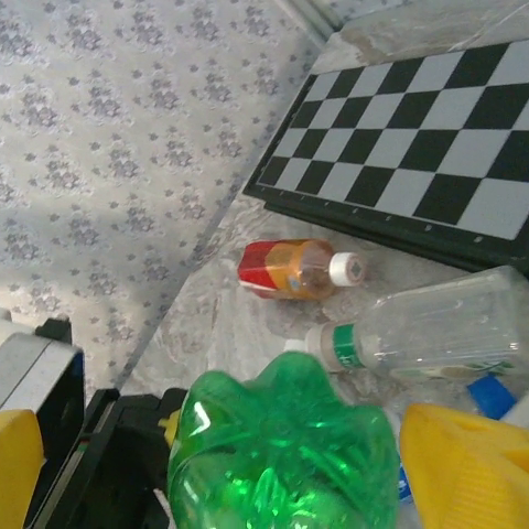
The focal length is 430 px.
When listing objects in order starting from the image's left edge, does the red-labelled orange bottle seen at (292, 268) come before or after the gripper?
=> after
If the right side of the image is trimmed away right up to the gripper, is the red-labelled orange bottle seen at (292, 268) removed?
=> yes
